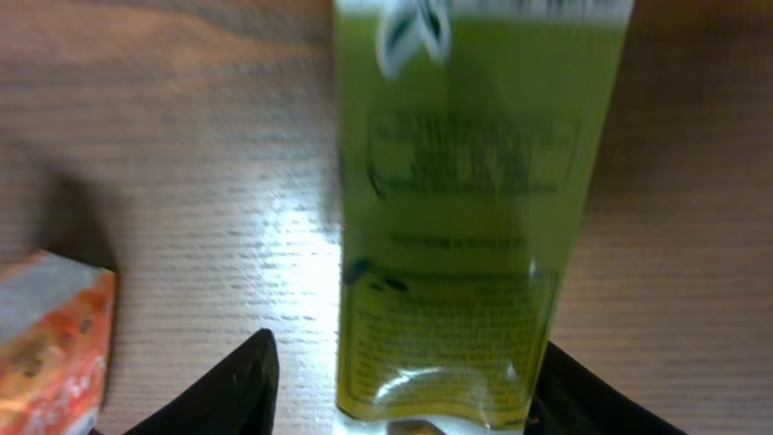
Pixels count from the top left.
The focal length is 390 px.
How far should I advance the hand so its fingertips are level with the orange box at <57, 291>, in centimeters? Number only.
2.1

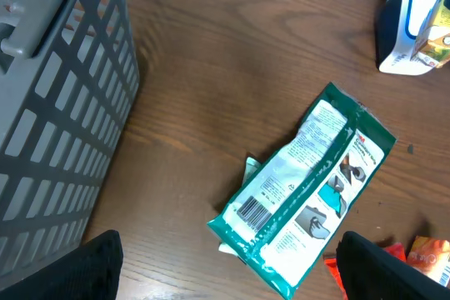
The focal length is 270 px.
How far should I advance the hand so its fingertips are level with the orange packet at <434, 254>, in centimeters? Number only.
18.2

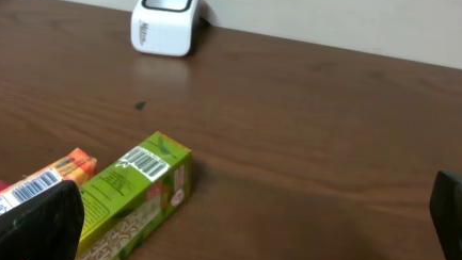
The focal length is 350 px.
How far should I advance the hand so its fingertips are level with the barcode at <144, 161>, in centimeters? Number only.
13.1

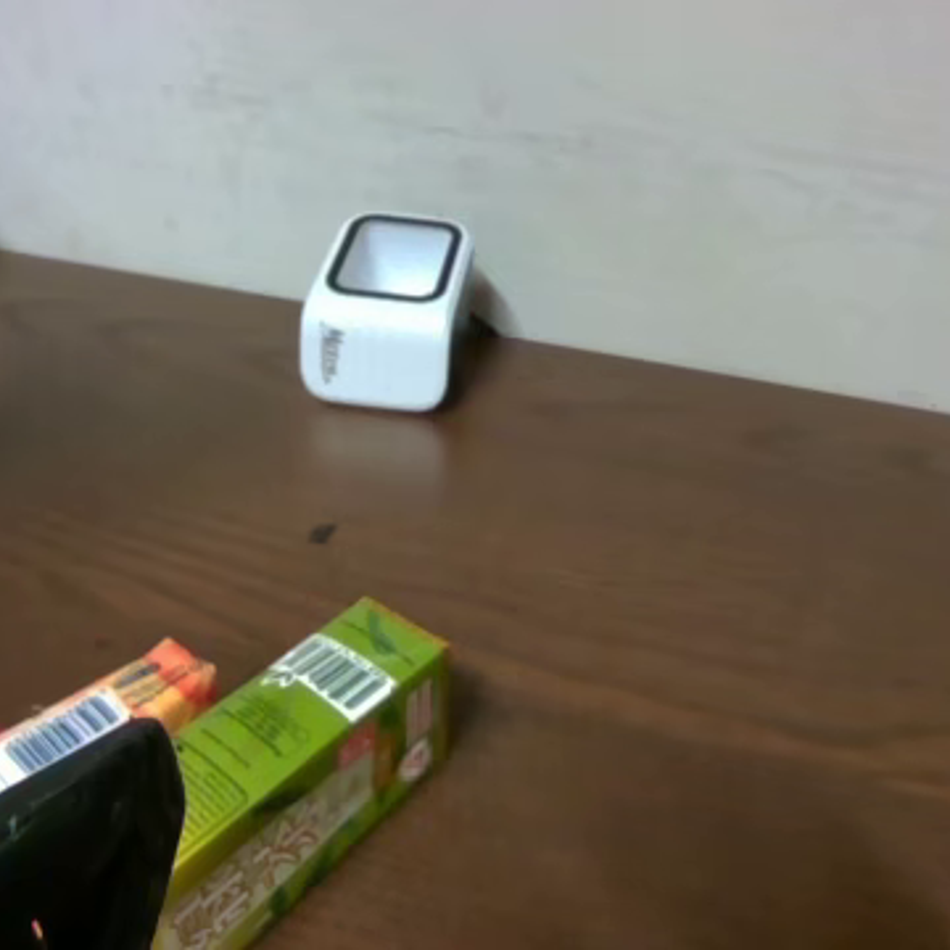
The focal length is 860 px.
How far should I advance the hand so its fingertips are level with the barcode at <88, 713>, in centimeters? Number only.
10.8

